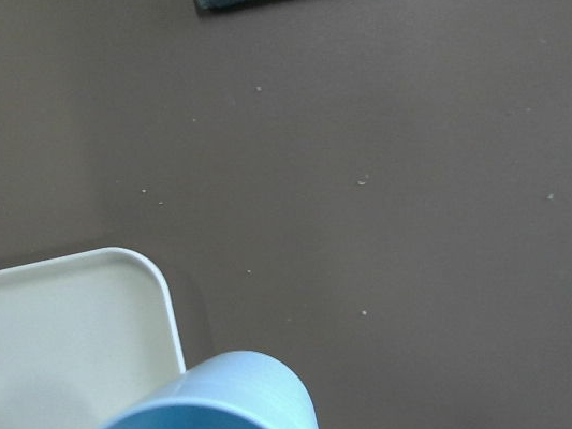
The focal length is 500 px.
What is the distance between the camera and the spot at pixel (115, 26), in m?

0.313 metres.

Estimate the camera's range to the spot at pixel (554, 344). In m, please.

0.284 metres.

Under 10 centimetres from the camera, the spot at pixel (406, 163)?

No.

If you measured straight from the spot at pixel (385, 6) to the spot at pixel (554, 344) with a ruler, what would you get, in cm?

21.9 centimetres.

